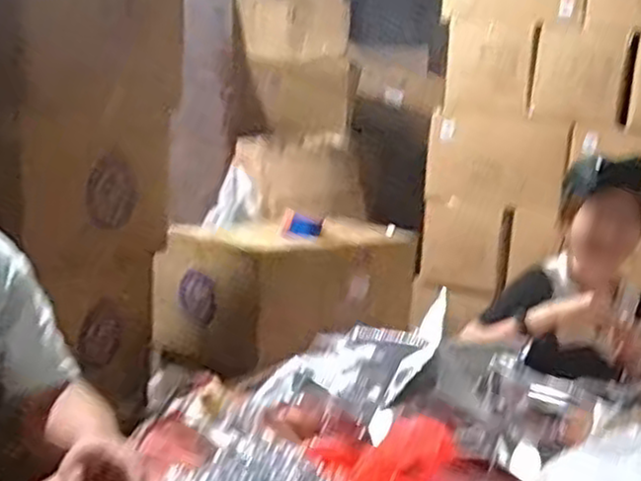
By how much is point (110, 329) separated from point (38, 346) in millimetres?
1108

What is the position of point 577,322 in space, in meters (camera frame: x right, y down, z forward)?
(0.518, 0.164, 1.417)

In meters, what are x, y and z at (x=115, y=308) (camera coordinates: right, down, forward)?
(-0.569, 0.206, 2.308)

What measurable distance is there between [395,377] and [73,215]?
1.319 m

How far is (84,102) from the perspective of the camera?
2.103 meters

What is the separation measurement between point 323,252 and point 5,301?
167.7 cm

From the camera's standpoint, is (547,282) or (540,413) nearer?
(540,413)

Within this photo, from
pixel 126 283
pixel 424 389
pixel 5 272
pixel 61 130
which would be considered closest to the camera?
pixel 424 389

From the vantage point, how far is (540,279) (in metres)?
1.437

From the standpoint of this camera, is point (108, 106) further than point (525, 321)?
Yes

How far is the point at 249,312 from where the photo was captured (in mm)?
2704

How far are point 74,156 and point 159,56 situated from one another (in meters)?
0.367

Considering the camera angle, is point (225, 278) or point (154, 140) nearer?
point (154, 140)

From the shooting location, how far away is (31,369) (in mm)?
1217

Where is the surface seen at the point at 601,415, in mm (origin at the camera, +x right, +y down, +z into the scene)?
(464, 289, 1140)

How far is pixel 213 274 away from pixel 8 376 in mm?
1509

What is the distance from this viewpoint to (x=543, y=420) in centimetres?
112.8

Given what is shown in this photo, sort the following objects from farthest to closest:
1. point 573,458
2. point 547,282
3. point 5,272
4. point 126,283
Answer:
point 126,283
point 547,282
point 5,272
point 573,458

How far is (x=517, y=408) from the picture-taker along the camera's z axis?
108.3 centimetres

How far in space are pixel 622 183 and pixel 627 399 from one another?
1.374ft

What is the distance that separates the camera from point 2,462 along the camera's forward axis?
1.233 meters

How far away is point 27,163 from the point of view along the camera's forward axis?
2064 millimetres

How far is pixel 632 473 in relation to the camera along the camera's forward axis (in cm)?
72.6
